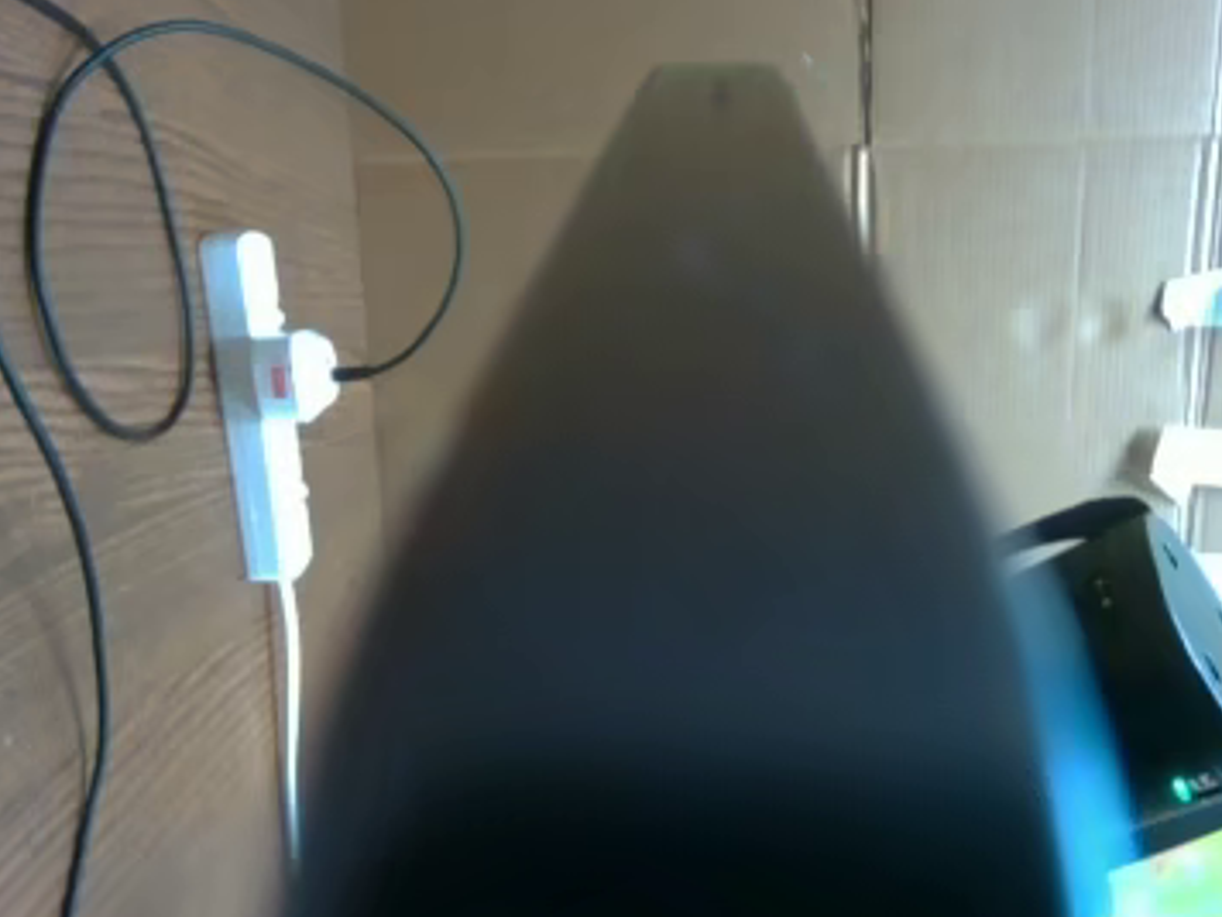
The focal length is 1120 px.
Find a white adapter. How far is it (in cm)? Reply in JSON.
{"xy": [272, 362], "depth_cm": 63.7}
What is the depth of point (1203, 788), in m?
0.214
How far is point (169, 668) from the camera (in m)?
0.576
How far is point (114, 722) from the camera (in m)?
0.516
